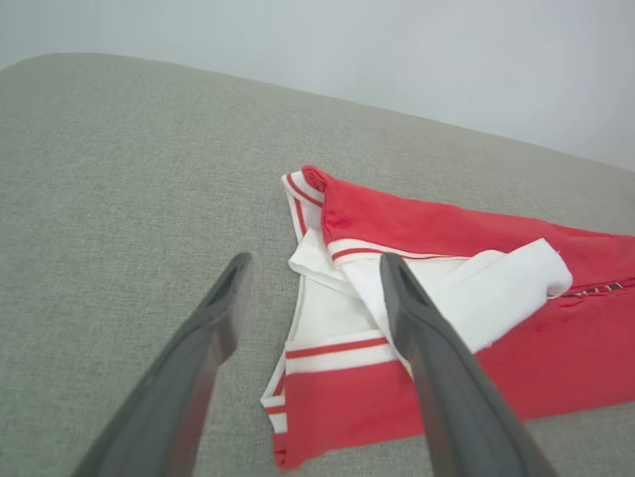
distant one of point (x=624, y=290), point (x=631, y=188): point (x=631, y=188)
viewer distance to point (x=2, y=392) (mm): 131
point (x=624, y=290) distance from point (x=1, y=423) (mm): 396
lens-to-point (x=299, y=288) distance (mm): 191
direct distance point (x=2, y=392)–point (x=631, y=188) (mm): 700
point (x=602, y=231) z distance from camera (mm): 323
